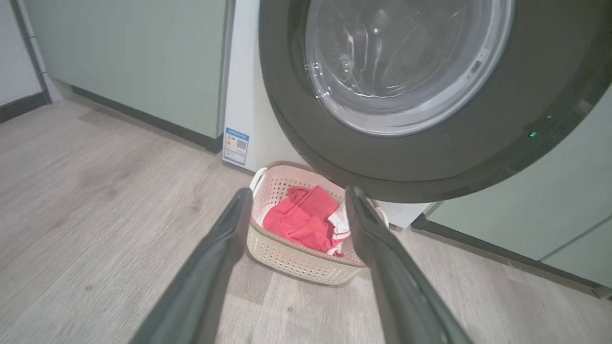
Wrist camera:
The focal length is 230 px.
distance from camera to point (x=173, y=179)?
67.9 cm.

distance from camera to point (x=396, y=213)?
71.9 cm.

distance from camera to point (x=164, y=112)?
69.2 cm.

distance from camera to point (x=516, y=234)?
69.2 cm.

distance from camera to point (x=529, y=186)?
57.9 cm.

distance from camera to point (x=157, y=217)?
57.9 cm.

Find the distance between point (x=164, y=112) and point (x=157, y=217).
32.2 cm.

